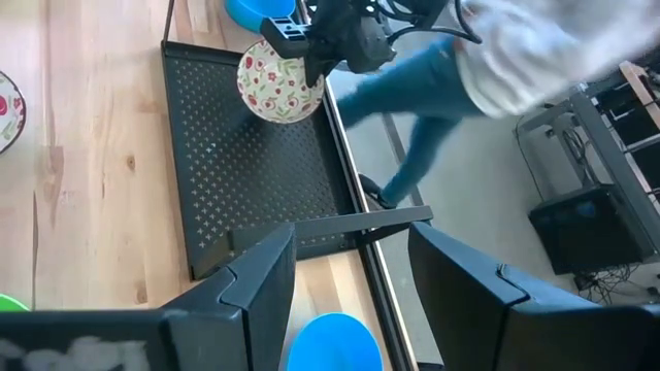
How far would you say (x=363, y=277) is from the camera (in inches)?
18.54

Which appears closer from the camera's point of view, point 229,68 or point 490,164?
point 229,68

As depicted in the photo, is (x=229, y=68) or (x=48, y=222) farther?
(x=229, y=68)

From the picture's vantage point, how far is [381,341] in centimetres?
44.4

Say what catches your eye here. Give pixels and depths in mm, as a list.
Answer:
- blue mini bowl [330, 345]: 391 mm

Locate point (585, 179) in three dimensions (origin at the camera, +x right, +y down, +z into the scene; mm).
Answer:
(1919, -32, 2482)

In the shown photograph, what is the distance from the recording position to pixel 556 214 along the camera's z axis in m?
2.252

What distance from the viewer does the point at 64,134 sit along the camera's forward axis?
35.3 centimetres

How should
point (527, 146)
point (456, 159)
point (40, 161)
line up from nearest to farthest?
point (40, 161), point (456, 159), point (527, 146)

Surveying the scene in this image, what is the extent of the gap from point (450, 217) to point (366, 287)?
1.611m

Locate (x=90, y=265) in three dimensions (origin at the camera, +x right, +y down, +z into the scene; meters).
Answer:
(-0.229, 0.078, 0.320)

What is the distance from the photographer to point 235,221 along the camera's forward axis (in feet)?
1.341

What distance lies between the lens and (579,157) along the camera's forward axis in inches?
101.25

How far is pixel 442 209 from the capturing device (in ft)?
6.354

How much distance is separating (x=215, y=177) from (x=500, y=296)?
39.6 centimetres

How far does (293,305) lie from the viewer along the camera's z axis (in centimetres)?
40.5

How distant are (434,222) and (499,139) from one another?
1228 mm

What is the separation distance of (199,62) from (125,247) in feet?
0.893
